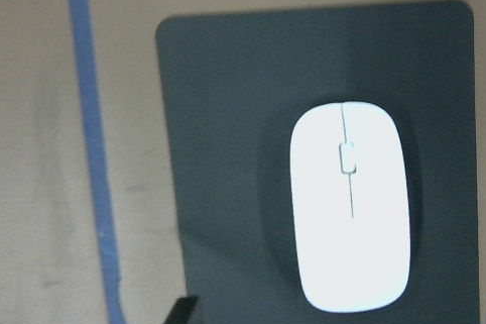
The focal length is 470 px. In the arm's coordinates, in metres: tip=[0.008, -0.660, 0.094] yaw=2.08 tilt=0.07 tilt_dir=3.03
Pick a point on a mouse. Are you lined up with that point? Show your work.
Mouse: at (349, 186)
Where the gripper would land: (326, 242)
Offset right in the picture ≈ 0.012 m
Offset up in the picture ≈ 0.029 m
Picture right, in the arm's axes = (cos(yaw), sin(yaw)) = (cos(2.08), sin(2.08)) = (-0.487, 0.873)
Picture up, in the arm's axes = (-sin(yaw), cos(yaw)) = (-0.873, -0.487)
Move = offset right × picture right + offset up × picture up = 0.012 × (-0.487, 0.873) + 0.029 × (-0.873, -0.487) = (-0.031, -0.004) m
New position = tip + move = (0.008, -0.660) + (-0.031, -0.004) = (-0.023, -0.664) m
Distance to move = √((-0.031)² + (-0.004)²) = 0.031 m
Lined up (within 0.02 m)? 0.031 ≥ 0.02, so no
